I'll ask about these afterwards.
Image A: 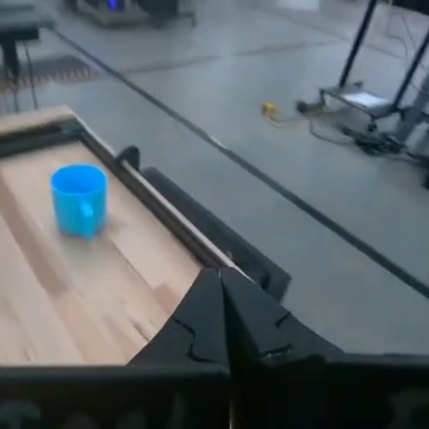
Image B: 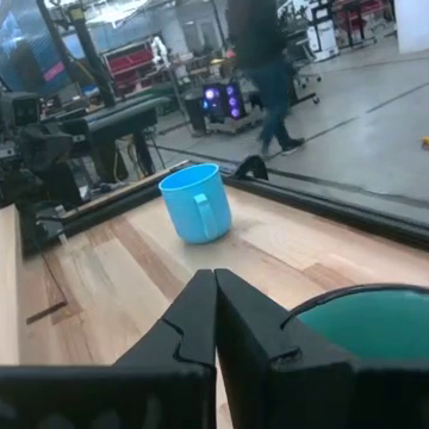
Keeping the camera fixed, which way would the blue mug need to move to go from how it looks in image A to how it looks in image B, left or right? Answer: right
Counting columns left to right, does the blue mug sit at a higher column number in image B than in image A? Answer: yes
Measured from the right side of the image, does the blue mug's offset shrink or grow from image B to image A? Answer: grow
